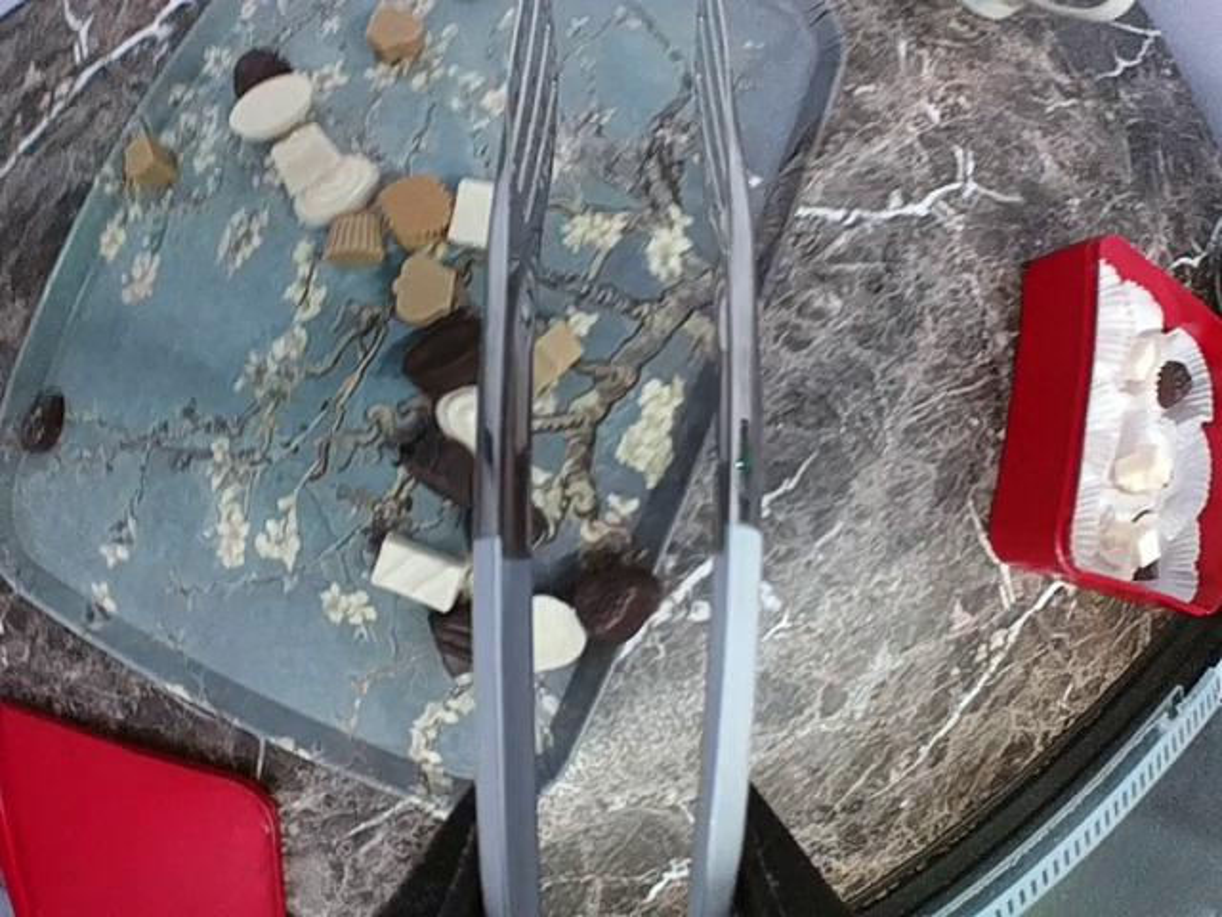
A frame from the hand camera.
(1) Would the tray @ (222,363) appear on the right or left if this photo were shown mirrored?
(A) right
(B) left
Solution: (A) right
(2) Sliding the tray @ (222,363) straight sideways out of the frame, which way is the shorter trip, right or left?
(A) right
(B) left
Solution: (B) left
